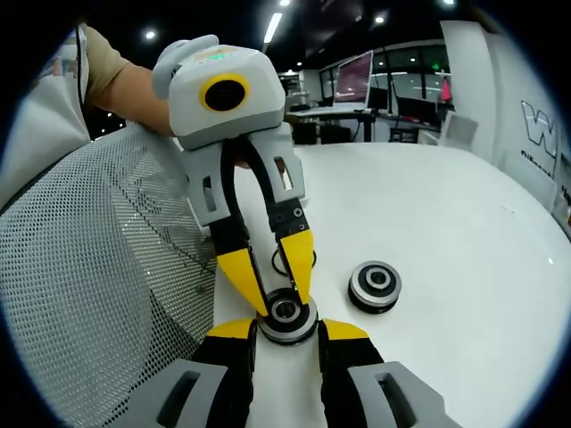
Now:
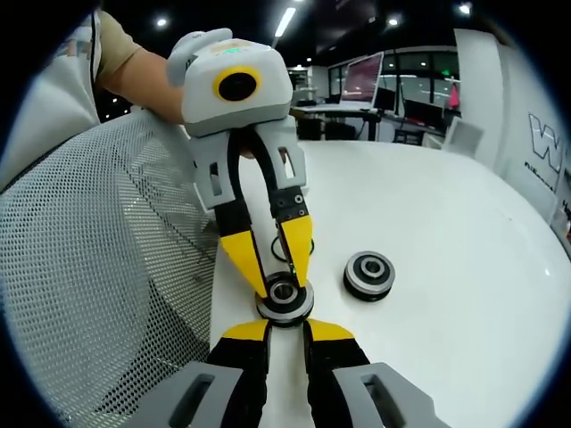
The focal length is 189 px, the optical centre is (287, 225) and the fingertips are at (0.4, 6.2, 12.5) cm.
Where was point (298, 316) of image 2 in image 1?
[302, 334]
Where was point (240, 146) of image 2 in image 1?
[234, 157]
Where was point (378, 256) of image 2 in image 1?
[384, 265]
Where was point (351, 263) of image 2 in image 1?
[356, 274]
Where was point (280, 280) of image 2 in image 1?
[281, 297]
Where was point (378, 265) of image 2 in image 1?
[384, 275]
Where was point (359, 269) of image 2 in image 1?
[364, 281]
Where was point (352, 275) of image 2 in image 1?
[357, 288]
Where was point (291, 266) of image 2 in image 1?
[292, 283]
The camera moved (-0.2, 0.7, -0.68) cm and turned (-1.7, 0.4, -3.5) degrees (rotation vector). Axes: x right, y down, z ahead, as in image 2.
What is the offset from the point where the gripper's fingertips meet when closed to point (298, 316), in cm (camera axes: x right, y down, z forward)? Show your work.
In image 1: (302, 334)
Lens distortion: too large to triangulate
Estimated depth ≈ 11.5 cm
Right of the camera ≈ 0.7 cm
Down from the camera ≈ 6.0 cm
Offset = (right, down, depth) - fingertips = (0.7, 6.0, 11.5) - (0.4, 6.2, 12.5) = (0.3, -0.2, -1.0) cm
Between the fingers? yes
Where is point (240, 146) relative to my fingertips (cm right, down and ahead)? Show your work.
In image 1: (234, 157)
Lens distortion: small
Corrected for the turn = (234, 157) rotated by (1.7, -0.4, 3.5) degrees = (236, 147)
Parallax in x = 236 - 240 = -4 px, too small to triangulate
Estimated depth ≈ 15.1 cm
Right of the camera ≈ -4.2 cm
Down from the camera ≈ -6.9 cm
Offset = (right, down, depth) - fingertips = (-4.2, -6.9, 15.1) - (0.4, 6.2, 12.5) = (-4.6, -13.1, 2.6) cm
Between the fingers? no
